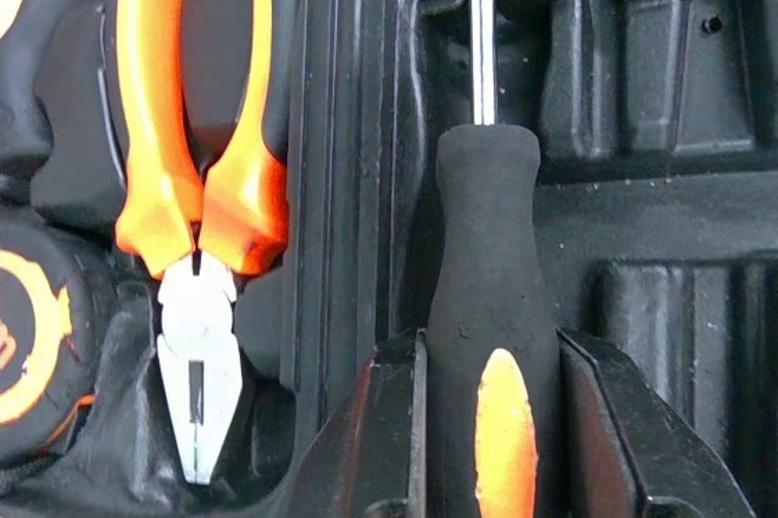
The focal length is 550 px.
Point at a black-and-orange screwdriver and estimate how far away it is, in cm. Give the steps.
Position in the image: (487, 399)
Edges: (430, 312), (549, 312)
Apparent span = 549 - 430 = 119 px
Real span ≈ 1.7 cm
Distance from the camera = focal length * real span / apparent span = 550 * 1.7 / 119 = 7.9 cm
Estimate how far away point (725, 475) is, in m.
0.06
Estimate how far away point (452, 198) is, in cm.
8.4
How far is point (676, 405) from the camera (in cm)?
9.2
